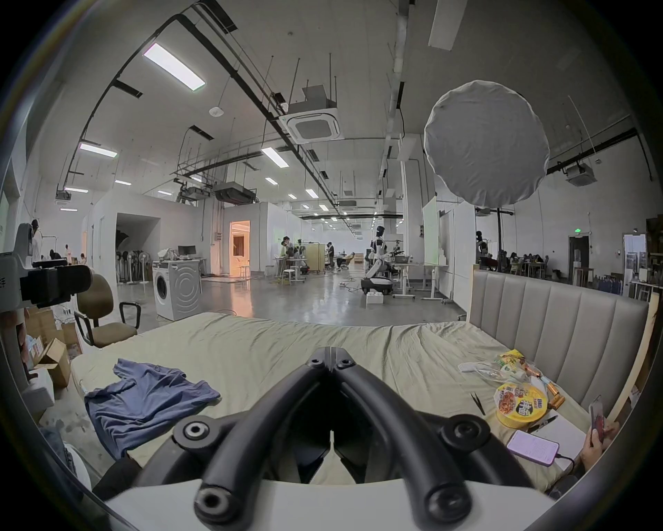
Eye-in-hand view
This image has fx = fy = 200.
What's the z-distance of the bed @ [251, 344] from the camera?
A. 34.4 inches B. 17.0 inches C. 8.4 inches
A

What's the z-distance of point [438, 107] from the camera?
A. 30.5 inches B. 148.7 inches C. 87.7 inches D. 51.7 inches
A

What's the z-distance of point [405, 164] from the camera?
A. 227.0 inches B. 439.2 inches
A

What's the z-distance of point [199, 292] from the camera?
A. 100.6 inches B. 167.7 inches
A

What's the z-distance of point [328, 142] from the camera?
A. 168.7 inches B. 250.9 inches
B

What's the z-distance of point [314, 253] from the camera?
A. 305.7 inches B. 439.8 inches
A

